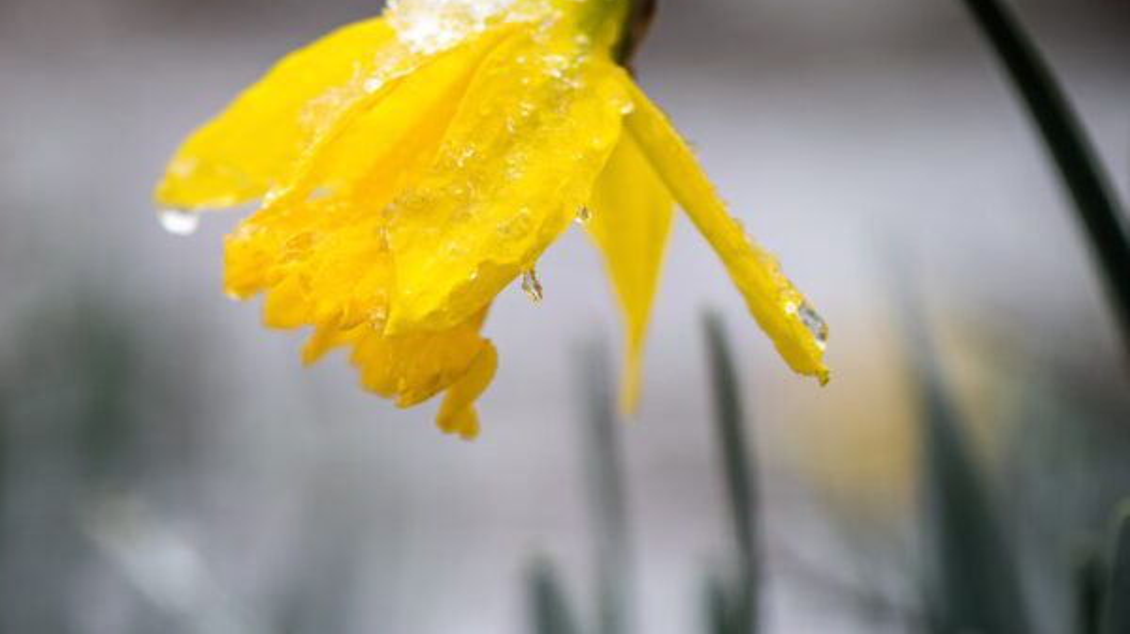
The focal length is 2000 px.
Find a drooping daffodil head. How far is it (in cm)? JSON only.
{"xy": [462, 174], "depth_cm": 20.1}
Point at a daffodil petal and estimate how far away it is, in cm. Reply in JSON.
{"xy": [729, 239], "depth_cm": 20.0}
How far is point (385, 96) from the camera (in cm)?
20.8
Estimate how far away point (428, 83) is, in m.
0.21
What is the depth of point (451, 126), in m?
0.20
